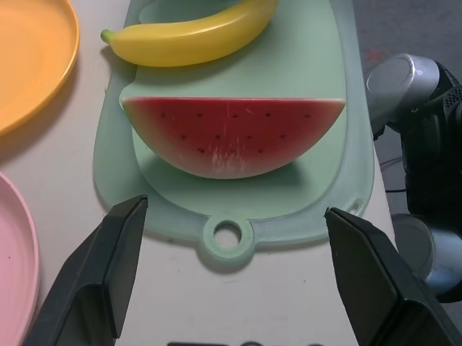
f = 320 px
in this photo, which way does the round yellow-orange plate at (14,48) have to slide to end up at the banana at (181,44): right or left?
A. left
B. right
B.
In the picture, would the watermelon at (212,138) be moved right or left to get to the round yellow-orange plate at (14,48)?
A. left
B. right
A.
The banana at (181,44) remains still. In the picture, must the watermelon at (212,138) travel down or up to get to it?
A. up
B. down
A.
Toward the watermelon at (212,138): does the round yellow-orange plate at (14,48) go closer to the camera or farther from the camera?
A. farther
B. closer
B.
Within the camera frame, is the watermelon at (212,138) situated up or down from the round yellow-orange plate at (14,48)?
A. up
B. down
B.
